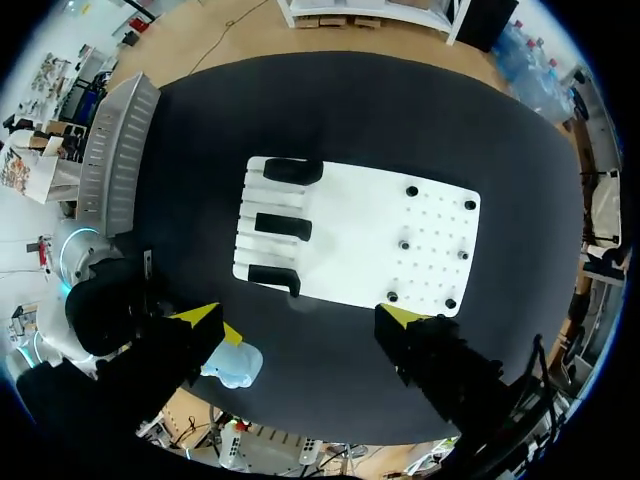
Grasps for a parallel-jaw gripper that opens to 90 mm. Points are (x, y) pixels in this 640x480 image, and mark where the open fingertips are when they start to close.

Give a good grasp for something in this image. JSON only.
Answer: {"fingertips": [[292, 194], [300, 154]]}

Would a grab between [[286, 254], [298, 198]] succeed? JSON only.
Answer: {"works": true}

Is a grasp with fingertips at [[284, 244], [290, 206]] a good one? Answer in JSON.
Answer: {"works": true}

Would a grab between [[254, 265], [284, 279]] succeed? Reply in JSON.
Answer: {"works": false, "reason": "finger_hits_object"}

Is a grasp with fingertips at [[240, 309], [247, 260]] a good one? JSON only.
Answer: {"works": false, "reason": "slips"}

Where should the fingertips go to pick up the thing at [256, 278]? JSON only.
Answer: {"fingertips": [[277, 291], [281, 257]]}

